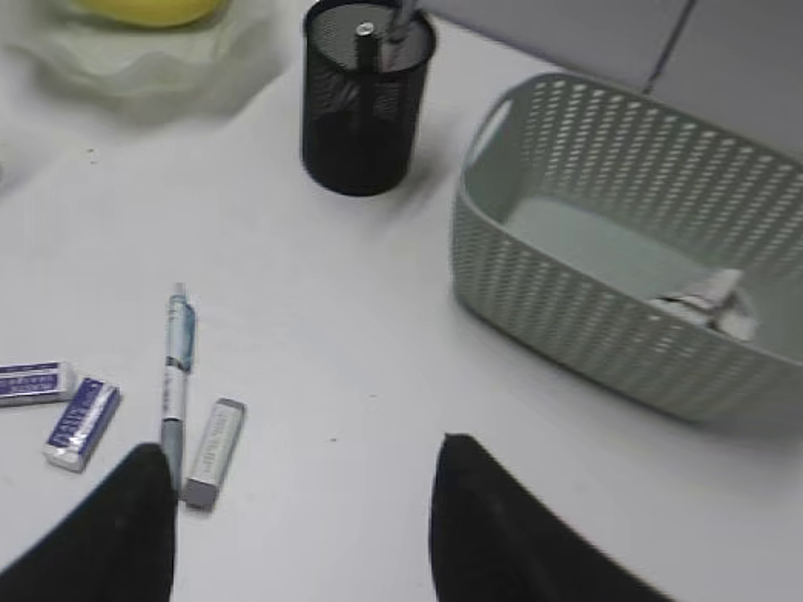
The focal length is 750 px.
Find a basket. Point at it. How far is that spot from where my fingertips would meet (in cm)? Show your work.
Where the fingertips would meet: pixel (308, 498), depth ≈ 12.1 cm
Basket: pixel (604, 198), depth ≈ 48.5 cm
Ahead = object depth - fingertip depth = 48.5 - 12.1 = 36.4 cm
Right of the fingertips ≈ 18.6 cm
Down from the fingertips ≈ -11.6 cm
Total distance = sqrt(ahead^2 + right^2 + down^2) = sqrt(36.4^2 + 18.6^2 + (-11.6)^2) = 42.5 cm
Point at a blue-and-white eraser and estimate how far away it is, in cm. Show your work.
Pixel: (88, 413)
Edges: (59, 465), (105, 382)
Size in pixels = sqrt((105 - 59)^2 + (465 - 382)^2) = 95 px
Actual size ≈ 4.8 cm
Depth = focal length * actual size / size in pixels = 750 * 4.8 / 95 = 37.9 cm
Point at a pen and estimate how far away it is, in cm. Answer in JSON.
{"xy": [180, 310], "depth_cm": 43.8}
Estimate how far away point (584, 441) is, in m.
0.407
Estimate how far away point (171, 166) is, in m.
0.502
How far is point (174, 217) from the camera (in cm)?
47.9
